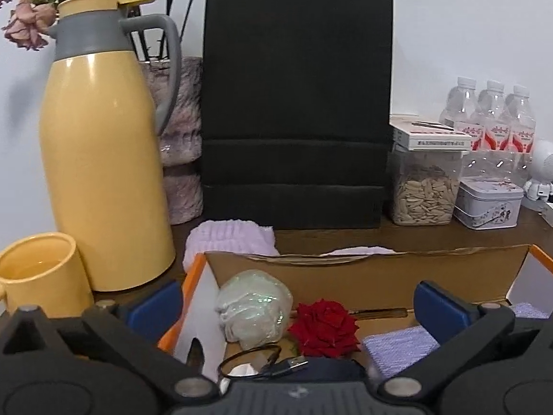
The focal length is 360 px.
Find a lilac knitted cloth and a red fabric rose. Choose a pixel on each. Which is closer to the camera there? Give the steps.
Lilac knitted cloth: pixel (393, 351), depth ≈ 21.4 cm
Red fabric rose: pixel (323, 327), depth ≈ 27.1 cm
Depths: 21.4 < 27.1
Answer: lilac knitted cloth
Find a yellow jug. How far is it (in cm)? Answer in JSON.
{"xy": [100, 126], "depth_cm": 29.3}
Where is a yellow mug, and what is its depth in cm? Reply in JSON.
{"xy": [58, 277], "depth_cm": 25.1}
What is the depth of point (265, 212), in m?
0.499
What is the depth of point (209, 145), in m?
0.468
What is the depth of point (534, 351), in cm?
6.2
